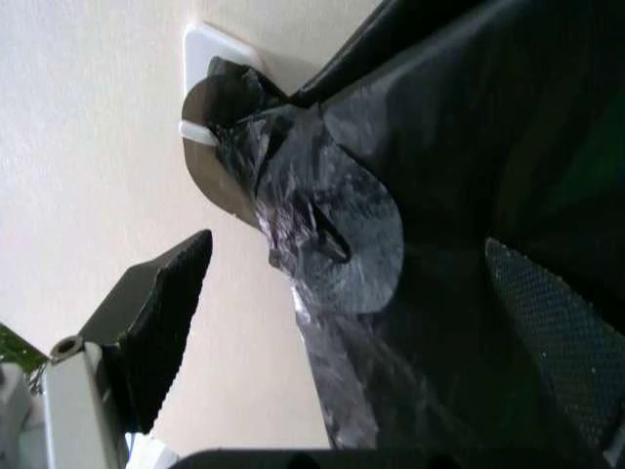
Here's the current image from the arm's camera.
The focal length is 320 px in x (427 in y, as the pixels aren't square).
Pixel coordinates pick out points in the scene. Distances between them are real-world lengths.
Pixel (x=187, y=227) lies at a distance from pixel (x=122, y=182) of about 6.7 centimeters.
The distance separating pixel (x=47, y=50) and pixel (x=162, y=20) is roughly 11.6 centimeters.
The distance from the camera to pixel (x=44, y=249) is 39.6 centimeters.
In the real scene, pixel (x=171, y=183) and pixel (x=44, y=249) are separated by 27.1 centimeters, point to point.
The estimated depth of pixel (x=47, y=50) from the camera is 23.4 centimeters.
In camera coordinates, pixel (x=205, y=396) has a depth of 41.4 centimeters.
